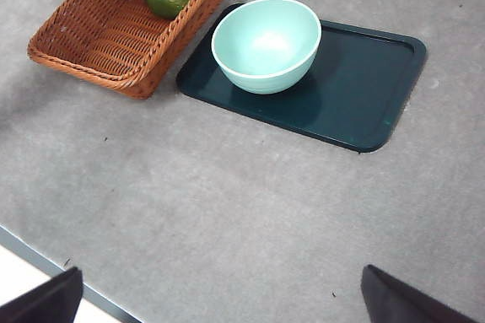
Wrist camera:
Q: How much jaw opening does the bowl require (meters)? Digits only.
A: 0.118
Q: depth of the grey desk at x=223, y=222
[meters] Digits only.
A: 0.391
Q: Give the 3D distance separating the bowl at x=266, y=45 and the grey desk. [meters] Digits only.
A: 0.228
